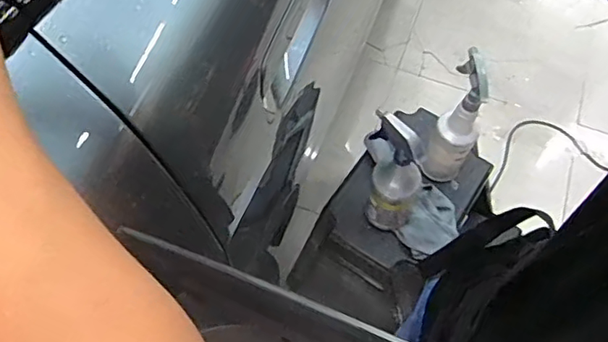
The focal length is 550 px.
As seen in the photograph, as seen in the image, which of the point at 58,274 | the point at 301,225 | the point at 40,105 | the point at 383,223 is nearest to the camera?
the point at 58,274

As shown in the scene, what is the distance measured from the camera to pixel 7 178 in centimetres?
19.4

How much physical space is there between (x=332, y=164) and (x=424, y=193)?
1.771ft

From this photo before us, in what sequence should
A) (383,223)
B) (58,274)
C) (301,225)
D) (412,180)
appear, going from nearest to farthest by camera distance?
(58,274) → (412,180) → (383,223) → (301,225)

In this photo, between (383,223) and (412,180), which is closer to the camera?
(412,180)

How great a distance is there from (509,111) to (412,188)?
99.5 cm

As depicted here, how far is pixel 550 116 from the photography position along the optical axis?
6.016 feet

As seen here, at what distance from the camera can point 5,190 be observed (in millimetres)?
192

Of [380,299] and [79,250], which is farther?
[380,299]

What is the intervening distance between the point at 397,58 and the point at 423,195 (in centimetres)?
92.2

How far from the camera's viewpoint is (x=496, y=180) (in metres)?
1.823

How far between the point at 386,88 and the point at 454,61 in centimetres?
25.2

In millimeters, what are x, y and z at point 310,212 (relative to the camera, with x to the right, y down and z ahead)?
(20, 123, 1632)

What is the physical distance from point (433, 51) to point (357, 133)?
0.389 meters

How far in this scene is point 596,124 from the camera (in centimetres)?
180.5

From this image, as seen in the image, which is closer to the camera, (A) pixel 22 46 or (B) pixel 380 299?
(A) pixel 22 46

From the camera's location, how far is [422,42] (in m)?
1.896

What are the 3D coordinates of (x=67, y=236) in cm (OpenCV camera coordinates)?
(-8.6, 2.4, 20.2)

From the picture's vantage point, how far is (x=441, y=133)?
106.6 cm

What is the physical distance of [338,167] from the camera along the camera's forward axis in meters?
1.636

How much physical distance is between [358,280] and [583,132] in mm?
1060

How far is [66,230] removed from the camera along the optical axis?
8.02 inches

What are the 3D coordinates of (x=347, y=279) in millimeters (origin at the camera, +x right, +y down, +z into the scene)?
(98, 241, 1231)
